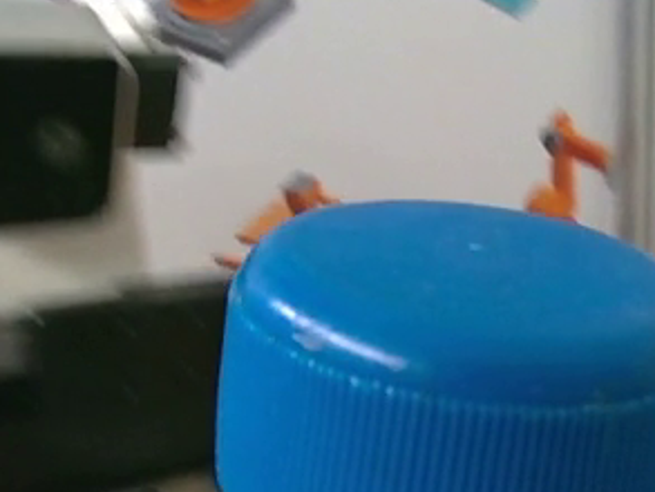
Q: Measure how far the spot at pixel (557, 101) and the blue cap near (466, 423) are from each other. Give it in m. Number only.
A: 0.827
Q: The spot at pixel (79, 153) from the spot at pixel (121, 70), distance? Give it in m. Number only.
A: 0.019
Q: Between the spot at pixel (557, 101) and the blue cap near (466, 423), which is nearer the lens?
A: blue cap near (466, 423)
Q: Along the viewing direction, how far away is the spot at pixel (121, 70)? Give it in m. Number only.
A: 0.177
Q: The spot at pixel (302, 14) or the spot at pixel (86, 298): which one is nearer the camera?
A: spot at pixel (86, 298)
Q: Which sits closer to the camera, the spot at pixel (385, 142) or the spot at pixel (79, 153), in this frame?
A: spot at pixel (79, 153)
Q: Depth reading at the spot at pixel (432, 150)? Give it in m. Number only.
A: 0.804
